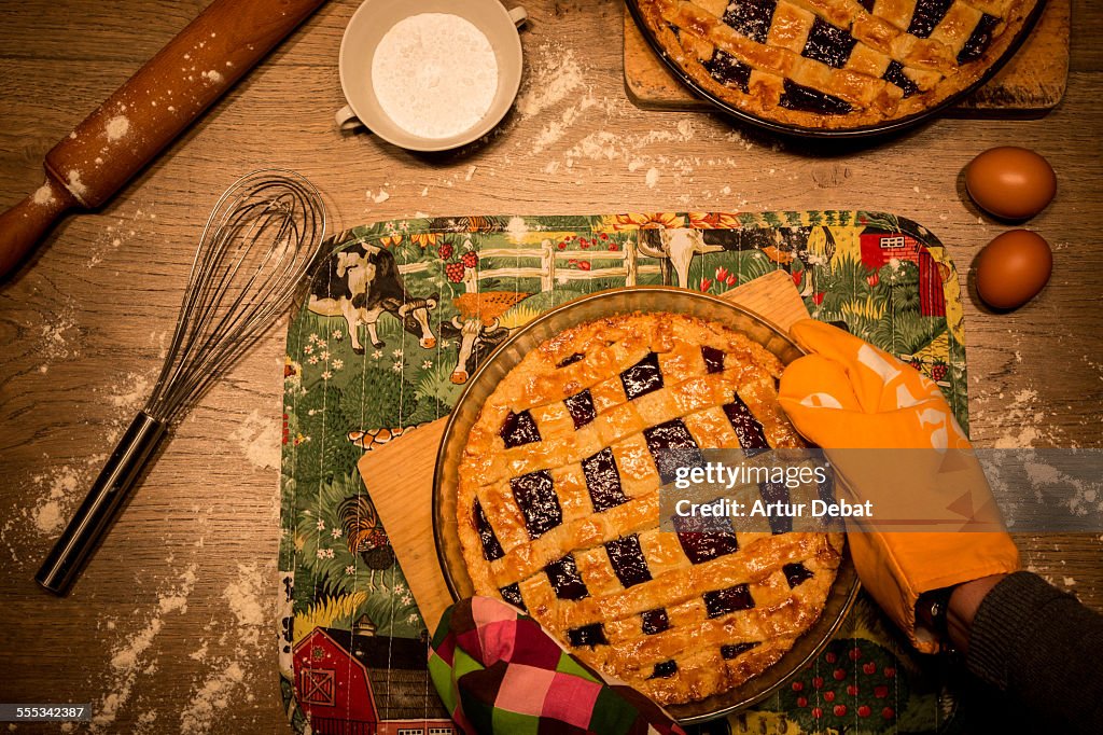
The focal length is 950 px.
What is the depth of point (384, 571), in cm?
59.3
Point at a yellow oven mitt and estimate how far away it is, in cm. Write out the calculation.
Location: (894, 481)
Opposite edges: (809, 319), (937, 647)
Size in pixels = sqrt((937 - 809)^2 + (647 - 319)^2) = 352 px
Actual size ≈ 20.2 cm
Distance from the camera = focal length * actual size / size in pixels = 950 * 20.2 / 352 = 54.5 cm
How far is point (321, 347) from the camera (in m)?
0.610
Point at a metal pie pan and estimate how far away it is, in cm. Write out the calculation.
Location: (575, 319)
Opposite edges: (515, 332), (803, 667)
Size in pixels = sqrt((803 - 515)^2 + (667 - 332)^2) = 442 px
Actual size ≈ 26.1 cm
Distance from the camera = focal length * actual size / size in pixels = 950 * 26.1 / 442 = 56.1 cm
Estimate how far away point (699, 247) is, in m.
0.614
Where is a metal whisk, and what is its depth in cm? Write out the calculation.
Location: (207, 335)
Opposite edges: (51, 591), (299, 177)
Size in pixels = sqrt((299 - 51)^2 + (591 - 177)^2) = 483 px
Actual size ≈ 32.1 cm
Distance from the camera = focal length * actual size / size in pixels = 950 * 32.1 / 483 = 63.1 cm
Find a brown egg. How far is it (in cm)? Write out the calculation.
Location: (1010, 182)
Opposite edges: (965, 176), (1056, 189)
Size in pixels = sqrt((1056 - 965)^2 + (189 - 176)^2) = 92 px
Actual size ≈ 5.8 cm
Distance from the camera = focal length * actual size / size in pixels = 950 * 5.8 / 92 = 59.9 cm
